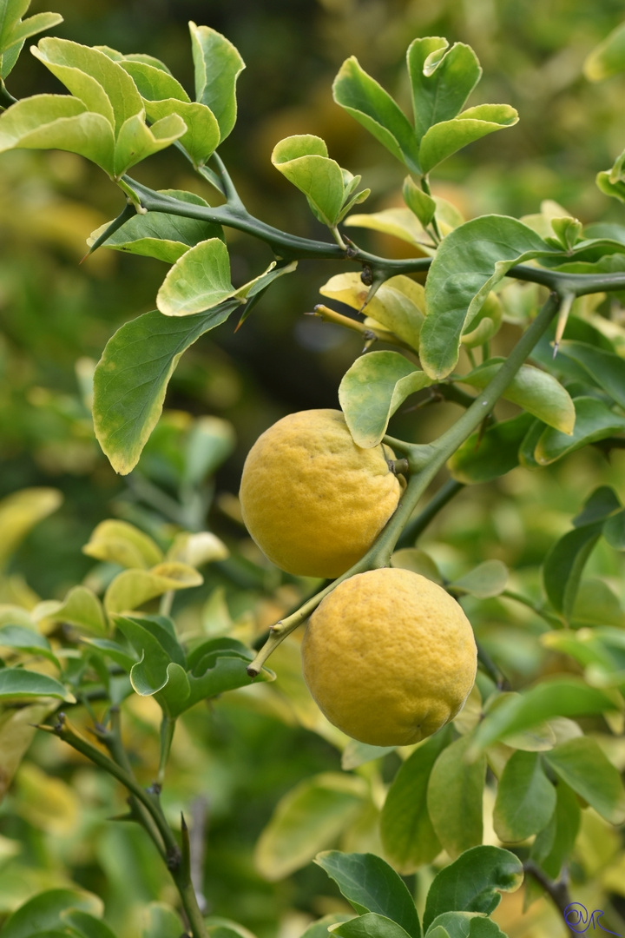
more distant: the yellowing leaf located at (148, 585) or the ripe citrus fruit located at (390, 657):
yellowing leaf
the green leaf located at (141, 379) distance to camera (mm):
320
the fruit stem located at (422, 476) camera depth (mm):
312
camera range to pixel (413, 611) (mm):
296
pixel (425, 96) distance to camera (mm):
357
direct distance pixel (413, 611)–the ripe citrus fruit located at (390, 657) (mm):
12
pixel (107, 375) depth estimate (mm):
317
